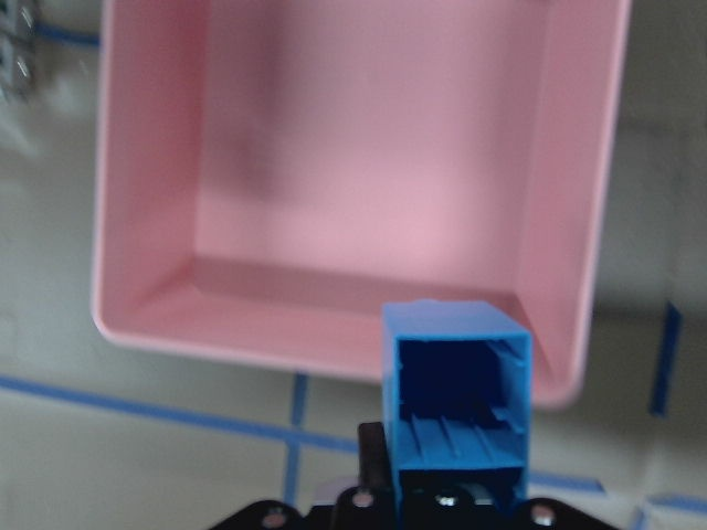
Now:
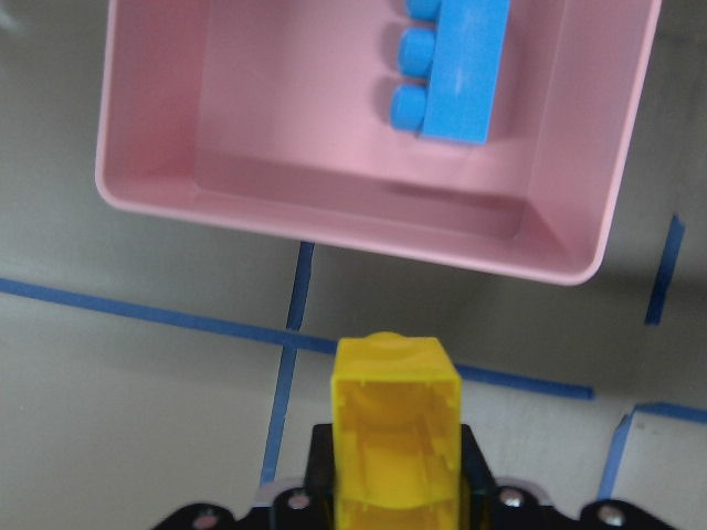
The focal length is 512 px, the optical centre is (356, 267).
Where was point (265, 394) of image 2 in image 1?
[271, 489]
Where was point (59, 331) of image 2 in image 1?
[76, 430]
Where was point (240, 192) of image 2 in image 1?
[240, 295]
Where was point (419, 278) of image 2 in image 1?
hidden
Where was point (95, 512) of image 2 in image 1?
out of view
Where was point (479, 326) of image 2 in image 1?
hidden
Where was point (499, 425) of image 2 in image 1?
hidden
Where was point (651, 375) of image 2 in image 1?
[661, 466]
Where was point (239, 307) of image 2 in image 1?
[243, 404]
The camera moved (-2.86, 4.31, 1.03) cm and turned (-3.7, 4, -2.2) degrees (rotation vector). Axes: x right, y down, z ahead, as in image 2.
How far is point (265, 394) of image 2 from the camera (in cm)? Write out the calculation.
Same point in image 1: (271, 489)
Lens distortion: small
Without the rotation = (271, 489) rotated by (3.7, -4, 2.2) degrees = (229, 450)
Parallax in y = 450 - 394 = 56 px
Pixels from centre = 450 - 267 = 183 px
Depth = (focal length * move down - pixels from centre * move ahead) / parallax = (512 * 4.31 - 183 * 1.03) / 56 = (2206.72 - 188.49) / 56 = 2018.23 / 56 = 36.0 cm
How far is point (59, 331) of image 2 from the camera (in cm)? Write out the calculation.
Same point in image 1: (76, 430)
Lens distortion: small
Without the rotation = (76, 430) rotated by (3.7, -4, 2.2) degrees = (28, 389)
Parallax in y = 389 - 331 = 58 px
Pixels from centre = 389 - 267 = 122 px
Depth = (focal length * move down - pixels from centre * move ahead) / parallax = (512 * 4.31 - 122 * 1.03) / 58 = (2206.72 - 125.66) / 58 = 2081.06 / 58 = 35.9 cm
